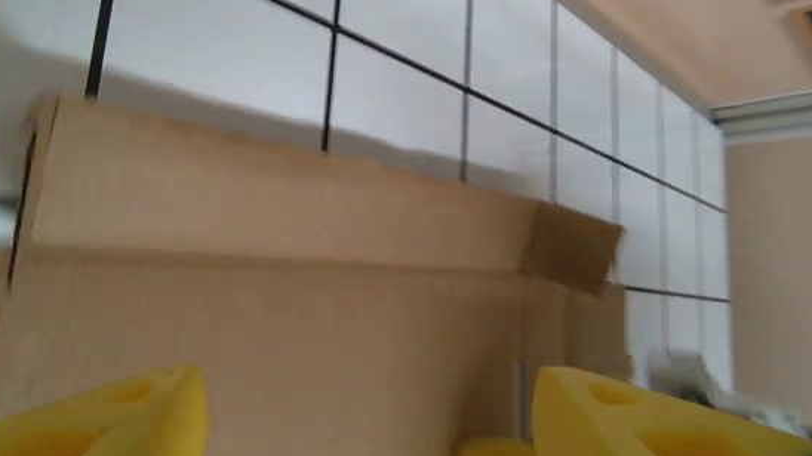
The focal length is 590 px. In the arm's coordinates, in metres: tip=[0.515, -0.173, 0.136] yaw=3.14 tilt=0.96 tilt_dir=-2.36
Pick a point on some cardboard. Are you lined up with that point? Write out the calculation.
Cardboard: pixel (123, 181)
Going straight down, the gripper lands at: (80, 336)
Error right in the picture ≈ 0.010 m
Error up in the picture ≈ 0.050 m
Picture right, in the arm's axes = (cos(yaw), sin(yaw)) = (cos(3.14), sin(3.14)) = (-1.000, 0.002)
Picture up, in the arm's axes = (-sin(yaw), cos(yaw)) = (-0.002, -1.000)
Move = error right * picture right + error up * picture up = 0.010 * (-1.000, 0.002) + 0.050 * (-0.002, -1.000) = (-0.010, -0.050) m
Target = tip + move = (0.515, -0.173) + (-0.010, -0.050) = (0.505, -0.223) m
Length of the move = sqrt((-0.010)^2 + (-0.050)^2) = 0.051 m
Lined up (within 0.02 m)? 0.051 >= 0.02, so no
